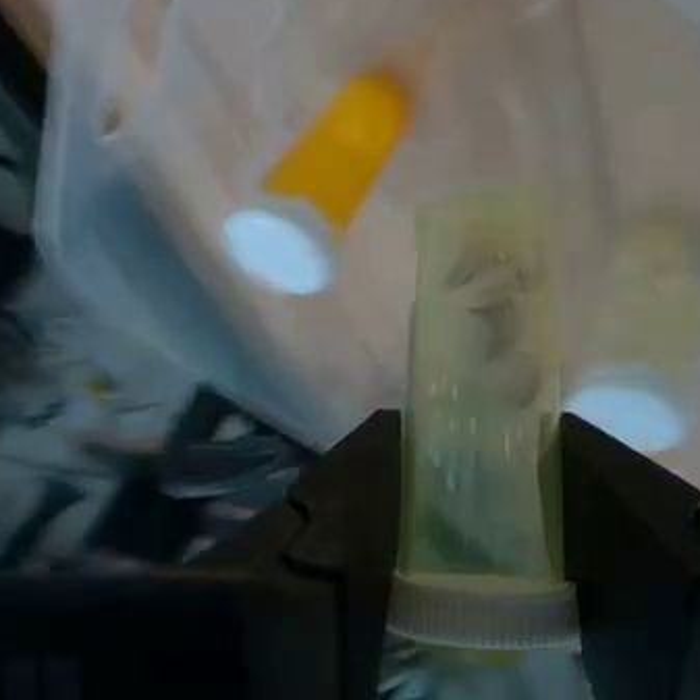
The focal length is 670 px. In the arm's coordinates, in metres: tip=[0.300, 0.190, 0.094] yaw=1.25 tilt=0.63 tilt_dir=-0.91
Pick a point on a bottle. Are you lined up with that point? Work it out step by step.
Bottle: at (478, 441)
Where the gripper would land if it went straight down: (482, 449)
Gap right in the image: about 0.000 m
Gap up in the image: about 0.013 m
Image right, in the arm's axes = (cos(yaw), sin(yaw)) = (cos(1.25), sin(1.25)) = (0.315, 0.949)
Image up, in the arm's axes = (-sin(yaw), cos(yaw)) = (-0.949, 0.315)
Move = gap right * image right + gap up * image up = 0.000 * (0.315, 0.949) + 0.013 * (-0.949, 0.315) = (-0.012, 0.004) m
New position = tip + move = (0.300, 0.190) + (-0.012, 0.004) = (0.288, 0.194) m
Distance to move = sqrt((-0.012)^2 + 0.004^2) = 0.013 m
Lined up (within 0.02 m)? 0.013 < 0.02, so yes
